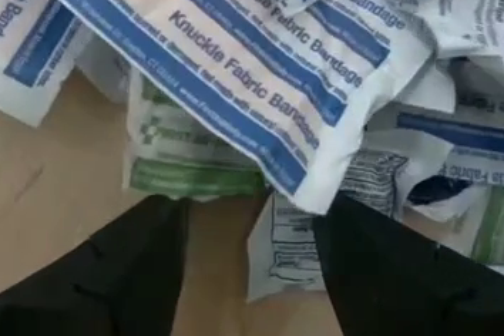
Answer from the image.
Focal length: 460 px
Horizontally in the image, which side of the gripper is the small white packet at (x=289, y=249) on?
right
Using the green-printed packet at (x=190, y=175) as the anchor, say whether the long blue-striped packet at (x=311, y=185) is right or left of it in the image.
right
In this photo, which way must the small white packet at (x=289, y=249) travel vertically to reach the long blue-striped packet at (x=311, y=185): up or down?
up
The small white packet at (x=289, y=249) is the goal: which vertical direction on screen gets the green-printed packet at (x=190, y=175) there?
down
